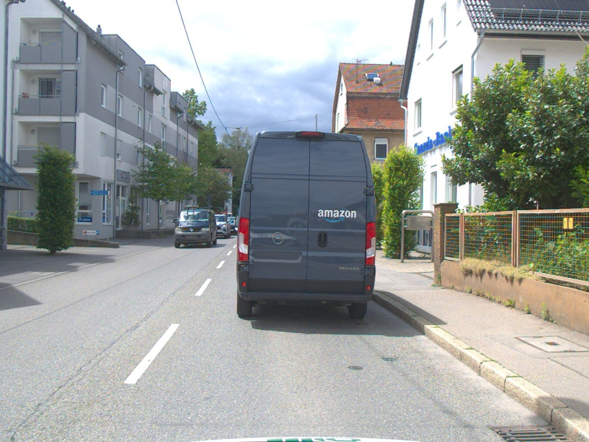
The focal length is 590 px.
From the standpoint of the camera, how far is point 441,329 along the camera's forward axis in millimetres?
7909

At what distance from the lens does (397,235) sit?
21449 millimetres

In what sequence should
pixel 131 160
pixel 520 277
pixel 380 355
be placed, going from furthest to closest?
1. pixel 131 160
2. pixel 520 277
3. pixel 380 355

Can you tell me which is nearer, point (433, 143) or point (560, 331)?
point (560, 331)

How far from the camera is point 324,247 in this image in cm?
833

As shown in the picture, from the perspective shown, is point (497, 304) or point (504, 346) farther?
point (497, 304)

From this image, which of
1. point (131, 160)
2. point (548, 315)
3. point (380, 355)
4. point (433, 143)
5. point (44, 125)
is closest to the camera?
point (380, 355)

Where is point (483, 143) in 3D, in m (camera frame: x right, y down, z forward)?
(3.69, -1.44, 11.69)

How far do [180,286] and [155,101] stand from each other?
38.3m

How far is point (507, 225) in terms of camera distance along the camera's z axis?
10953mm

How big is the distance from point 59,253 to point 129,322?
1688 centimetres

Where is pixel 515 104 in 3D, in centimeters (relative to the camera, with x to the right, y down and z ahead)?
(418, -209, 1130)

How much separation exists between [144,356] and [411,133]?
77.2 feet

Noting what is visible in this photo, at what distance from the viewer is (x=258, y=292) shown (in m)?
8.18

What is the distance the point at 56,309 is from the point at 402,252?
12.3m

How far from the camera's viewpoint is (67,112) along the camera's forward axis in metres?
34.0

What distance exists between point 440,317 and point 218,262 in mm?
12020

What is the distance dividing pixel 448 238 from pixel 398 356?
6.53 meters

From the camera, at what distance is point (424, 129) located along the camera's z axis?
25884 millimetres

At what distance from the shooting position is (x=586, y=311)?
7.44m

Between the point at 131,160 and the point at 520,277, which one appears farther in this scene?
the point at 131,160

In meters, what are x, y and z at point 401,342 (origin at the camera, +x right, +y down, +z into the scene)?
(1.37, 1.49, 7.66)

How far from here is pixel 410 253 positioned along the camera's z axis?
21.8 m
